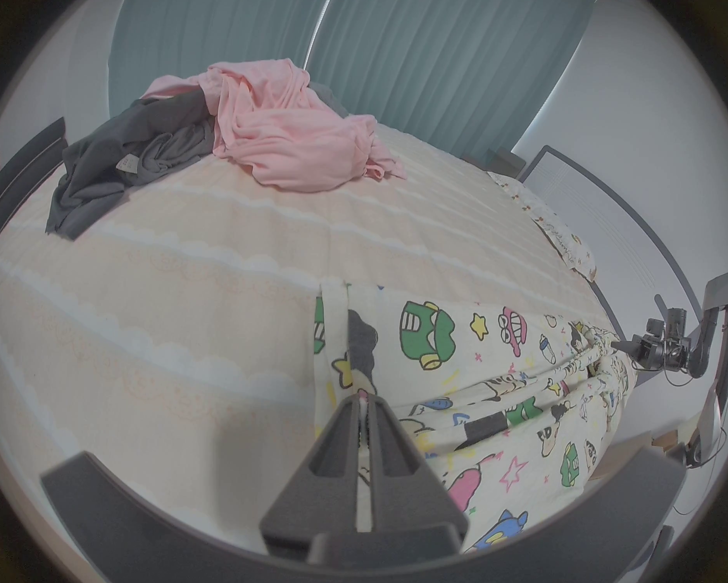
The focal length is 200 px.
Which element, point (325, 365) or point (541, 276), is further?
point (541, 276)

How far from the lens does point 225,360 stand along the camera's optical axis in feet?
0.290

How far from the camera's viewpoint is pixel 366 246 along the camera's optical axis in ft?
0.614

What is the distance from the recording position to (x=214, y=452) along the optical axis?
0.061m

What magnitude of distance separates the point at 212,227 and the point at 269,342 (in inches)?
4.55

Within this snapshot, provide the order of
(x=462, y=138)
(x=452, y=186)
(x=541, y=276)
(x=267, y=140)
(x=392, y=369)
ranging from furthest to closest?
(x=462, y=138)
(x=452, y=186)
(x=541, y=276)
(x=267, y=140)
(x=392, y=369)

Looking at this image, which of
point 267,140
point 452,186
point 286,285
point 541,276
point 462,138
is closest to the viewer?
point 286,285

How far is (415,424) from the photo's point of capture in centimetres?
8.8

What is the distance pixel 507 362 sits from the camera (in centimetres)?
14.8

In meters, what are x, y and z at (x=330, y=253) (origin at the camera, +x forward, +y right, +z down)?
(0.166, -0.028, -0.032)

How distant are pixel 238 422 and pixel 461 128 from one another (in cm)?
184.9

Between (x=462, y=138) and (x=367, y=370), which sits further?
(x=462, y=138)

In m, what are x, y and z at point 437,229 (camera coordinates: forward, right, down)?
(0.263, 0.102, -0.086)

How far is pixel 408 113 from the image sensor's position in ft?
3.516

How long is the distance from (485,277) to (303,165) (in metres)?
0.250

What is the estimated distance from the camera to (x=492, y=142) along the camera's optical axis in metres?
1.251

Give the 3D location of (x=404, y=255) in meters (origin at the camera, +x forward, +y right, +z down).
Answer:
(0.199, 0.041, -0.036)

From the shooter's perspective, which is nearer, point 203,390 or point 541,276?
point 203,390

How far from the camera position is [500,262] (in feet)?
0.915

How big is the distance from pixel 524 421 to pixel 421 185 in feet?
1.335

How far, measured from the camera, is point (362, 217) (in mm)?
217

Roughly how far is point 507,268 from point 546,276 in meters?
0.188

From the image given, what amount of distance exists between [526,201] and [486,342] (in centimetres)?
104.9
